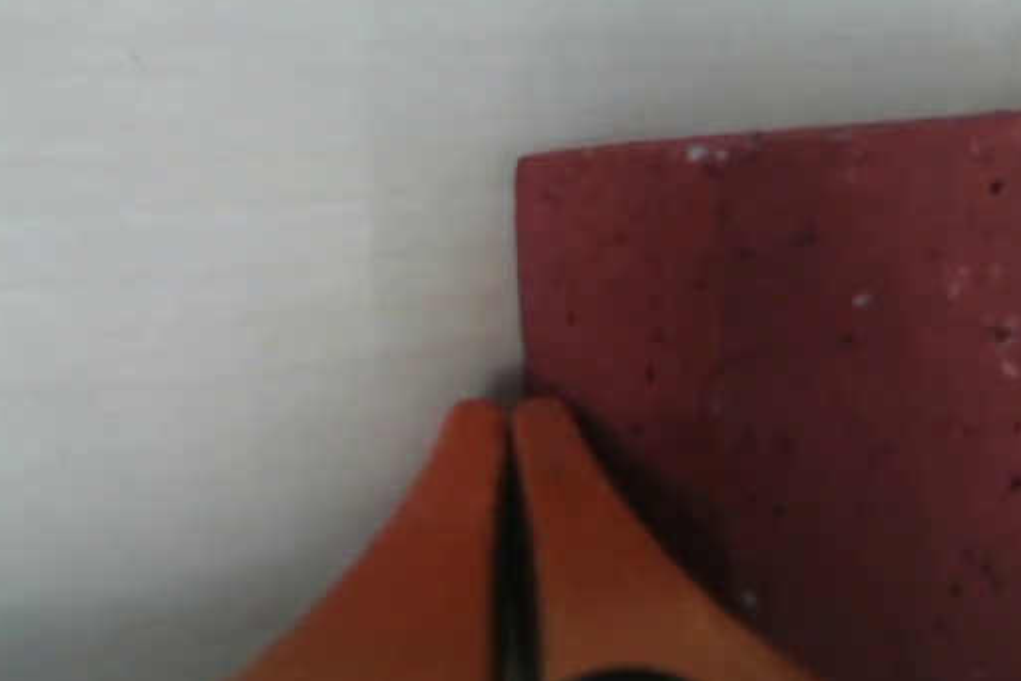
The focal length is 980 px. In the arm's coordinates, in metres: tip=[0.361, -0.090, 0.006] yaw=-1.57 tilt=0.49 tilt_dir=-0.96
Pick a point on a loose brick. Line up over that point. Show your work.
Loose brick: at (860, 423)
Spot straight below the gripper: (475, 450)
Error right in the image ≈ 0.018 m
Error up in the image ≈ 0.015 m
Image right, in the arm's axes = (cos(yaw), sin(yaw)) = (cos(-1.57), sin(-1.57)) = (0.001, -1.000)
Image up, in the arm's axes = (-sin(yaw), cos(yaw)) = (1.000, 0.001)
Move = error right × image right + error up × image up = 0.018 × (0.001, -1.000) + 0.015 × (1.000, 0.001) = (0.015, -0.018) m
Goal = tip + move = (0.361, -0.090) + (0.015, -0.018) = (0.376, -0.108) m
Length of the move = √(0.015² + (-0.018)²) = 0.023 m
Lined up to begin with (within 0.02 m)? 0.023 ≥ 0.02, so no
